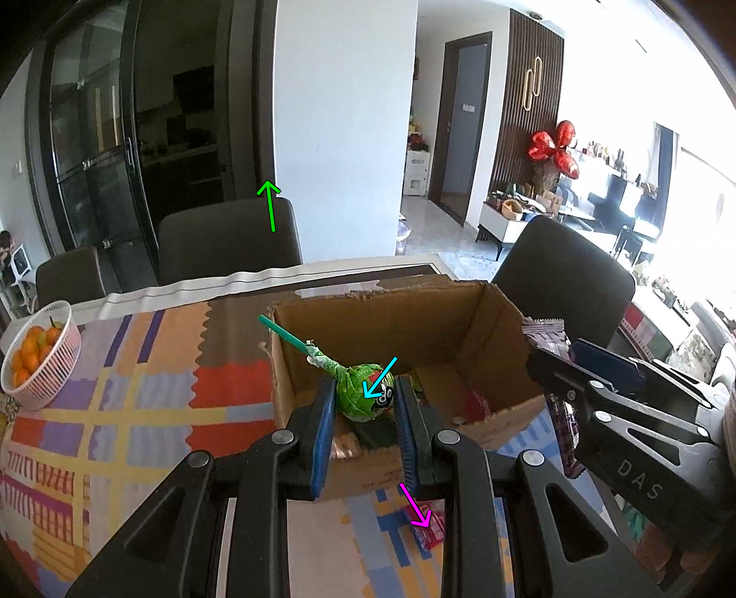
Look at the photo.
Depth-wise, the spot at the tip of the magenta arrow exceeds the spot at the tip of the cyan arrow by 10.6 centimetres.
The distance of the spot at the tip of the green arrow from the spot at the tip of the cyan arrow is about 123.9 centimetres.
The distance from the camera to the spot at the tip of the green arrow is 110.2 centimetres.
